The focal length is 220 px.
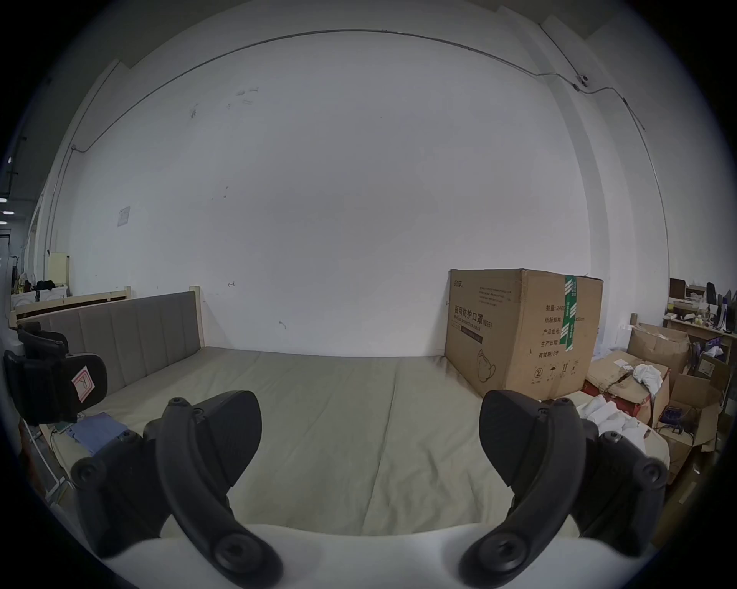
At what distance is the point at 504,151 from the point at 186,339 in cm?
229.9

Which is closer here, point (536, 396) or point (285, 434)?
point (285, 434)

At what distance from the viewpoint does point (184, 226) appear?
1067 millimetres

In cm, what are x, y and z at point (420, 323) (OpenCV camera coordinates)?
(29.3, 15.6, 118.0)

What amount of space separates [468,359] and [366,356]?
546 mm

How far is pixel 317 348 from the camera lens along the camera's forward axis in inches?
45.91

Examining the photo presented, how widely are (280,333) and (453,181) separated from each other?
132.7cm

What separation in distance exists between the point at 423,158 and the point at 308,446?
1.43 metres

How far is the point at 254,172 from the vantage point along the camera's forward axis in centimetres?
106.4

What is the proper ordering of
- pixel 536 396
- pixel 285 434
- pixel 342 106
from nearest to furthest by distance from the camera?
pixel 285 434, pixel 536 396, pixel 342 106

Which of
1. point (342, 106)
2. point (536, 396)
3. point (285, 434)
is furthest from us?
point (342, 106)

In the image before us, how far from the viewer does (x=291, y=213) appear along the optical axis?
110.1 cm

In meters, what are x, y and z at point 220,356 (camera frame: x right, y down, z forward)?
(-0.807, 0.337, 0.990)

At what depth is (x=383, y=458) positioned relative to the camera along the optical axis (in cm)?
44.2

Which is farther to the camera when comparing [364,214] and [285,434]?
[364,214]

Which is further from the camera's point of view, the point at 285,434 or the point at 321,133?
the point at 321,133

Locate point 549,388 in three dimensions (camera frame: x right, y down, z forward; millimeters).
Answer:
(694, 359, 592)

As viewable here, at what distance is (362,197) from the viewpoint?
3.630 ft

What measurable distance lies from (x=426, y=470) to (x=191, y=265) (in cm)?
157.3

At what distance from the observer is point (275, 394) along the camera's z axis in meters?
0.71

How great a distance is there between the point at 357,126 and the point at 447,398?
4.860 ft

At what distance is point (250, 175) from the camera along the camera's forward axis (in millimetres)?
1065

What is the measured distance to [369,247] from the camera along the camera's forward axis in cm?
113.5
